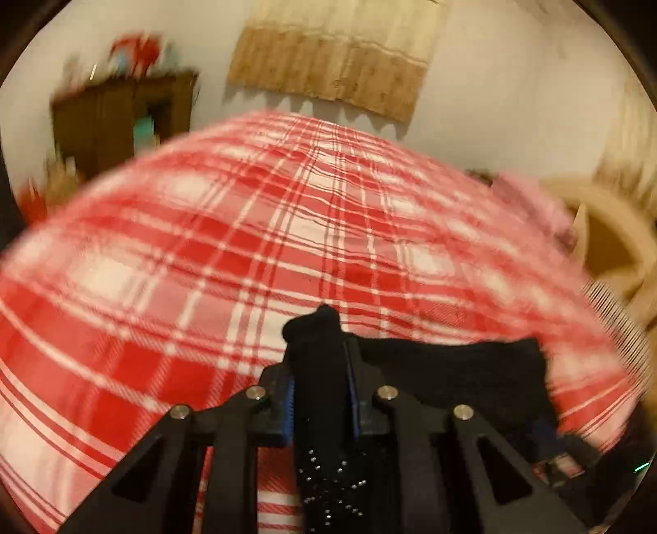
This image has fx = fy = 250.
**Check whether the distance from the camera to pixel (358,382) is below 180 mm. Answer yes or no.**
Yes.

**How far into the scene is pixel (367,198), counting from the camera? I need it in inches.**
16.6 in.

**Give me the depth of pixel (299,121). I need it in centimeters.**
88.1 cm.

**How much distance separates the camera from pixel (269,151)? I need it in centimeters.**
44.4 cm.

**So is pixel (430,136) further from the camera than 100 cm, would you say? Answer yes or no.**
Yes.

